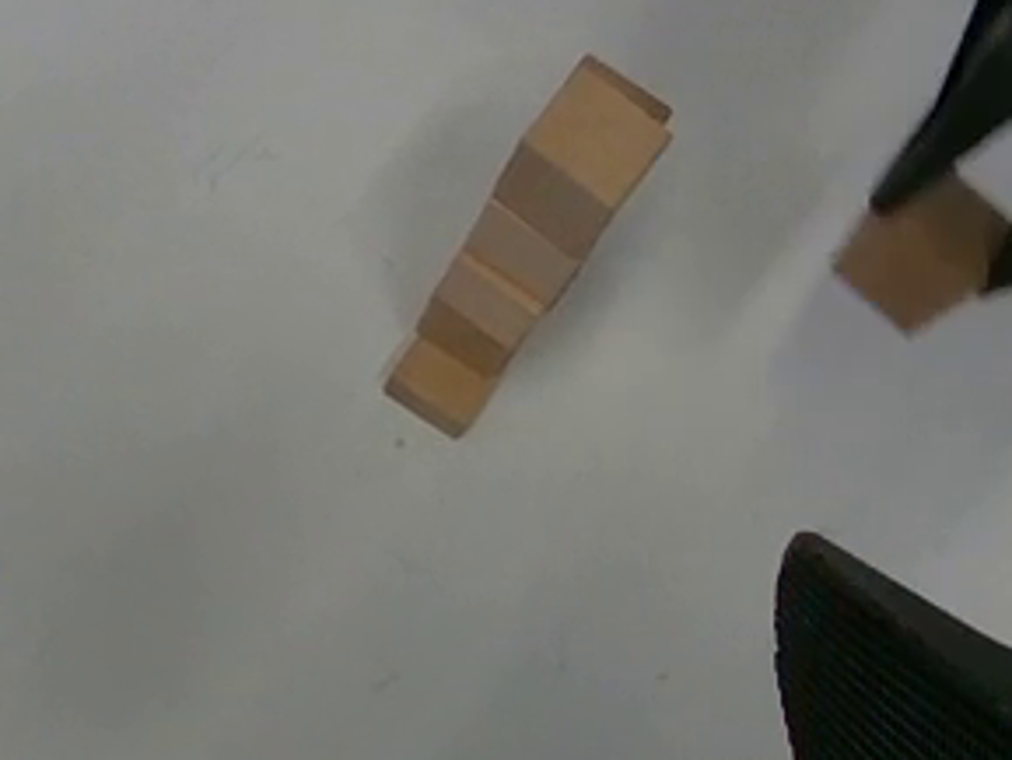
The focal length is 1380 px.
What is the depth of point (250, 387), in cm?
44.4
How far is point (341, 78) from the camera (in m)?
0.494
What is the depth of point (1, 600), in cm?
40.5
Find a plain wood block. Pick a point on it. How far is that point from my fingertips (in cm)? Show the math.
Where the fingertips would meet: pixel (371, 557), depth ~ 14.9 cm
Plain wood block: pixel (435, 387), depth ~ 44.5 cm
Ahead = object depth - fingertip depth = 44.5 - 14.9 = 29.6 cm
Right of the fingertips ~ 0.9 cm
Down from the fingertips ~ -2.0 cm
Straight-line distance = sqrt(ahead**2 + right**2 + down**2) = sqrt(29.6**2 + 0.9**2 + (-2.0)**2) = 29.7 cm
